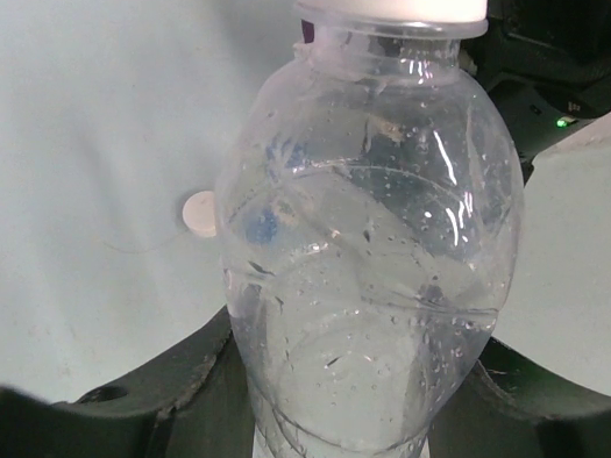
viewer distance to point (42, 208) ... 0.47m
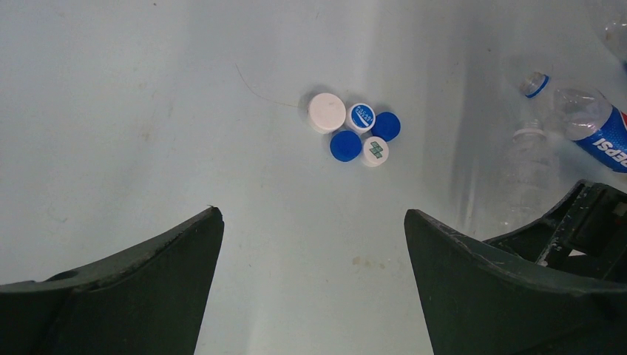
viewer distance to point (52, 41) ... 0.27m
